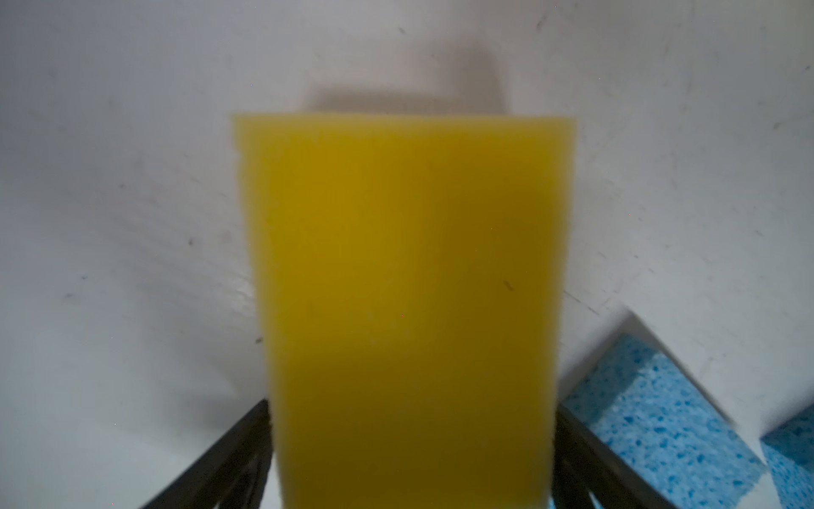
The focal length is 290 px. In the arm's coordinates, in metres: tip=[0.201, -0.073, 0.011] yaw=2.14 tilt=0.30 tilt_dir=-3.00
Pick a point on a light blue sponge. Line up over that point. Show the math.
Light blue sponge: at (645, 410)
Going straight down, the gripper lands at: (400, 398)
Gap right in the picture ~ 0.081 m
Gap up in the picture ~ -0.001 m
Picture right, in the arm's axes = (cos(yaw), sin(yaw)) = (cos(2.14), sin(2.14)) = (-0.539, 0.842)
Picture up, in the arm's axes = (-sin(yaw), cos(yaw)) = (-0.842, -0.539)
Move = gap right * picture right + gap up * picture up = 0.081 * (-0.539, 0.842) + (-0.001) * (-0.842, -0.539) = (-0.043, 0.069) m
New position = tip + move = (0.201, -0.073) + (-0.043, 0.069) = (0.158, -0.004) m
Distance to move = sqrt((-0.043)**2 + 0.069**2) = 0.081 m
Lined up before moving (within 0.02 m)? 0.081 >= 0.02, so no
